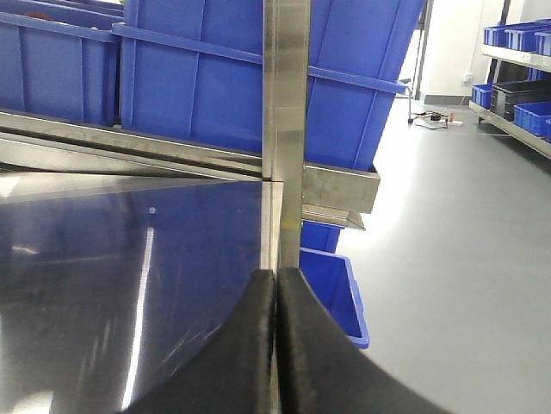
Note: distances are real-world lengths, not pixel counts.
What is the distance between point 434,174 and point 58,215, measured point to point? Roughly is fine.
Straight line: 294 centimetres.
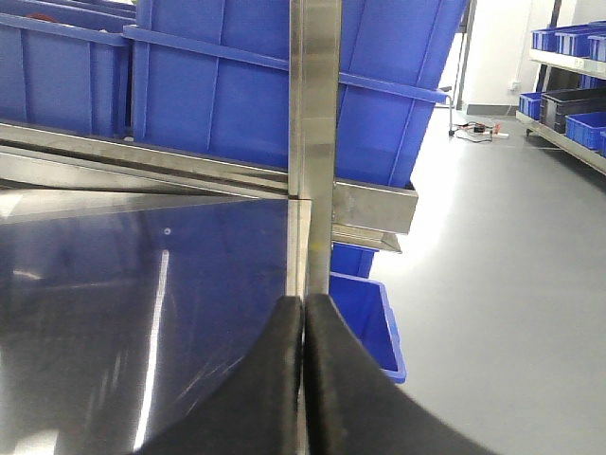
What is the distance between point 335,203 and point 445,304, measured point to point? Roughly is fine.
Straight line: 132 centimetres.
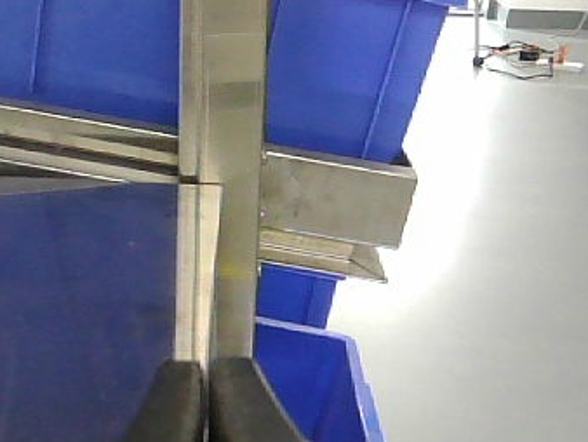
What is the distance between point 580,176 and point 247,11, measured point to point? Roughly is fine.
Straight line: 274 centimetres.
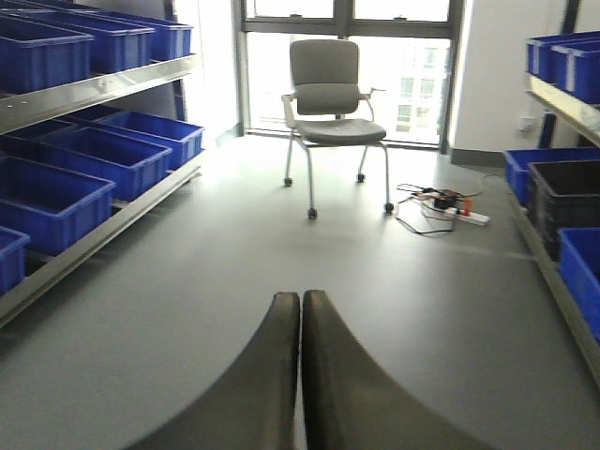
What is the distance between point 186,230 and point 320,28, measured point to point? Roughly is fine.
Straight line: 225 centimetres.
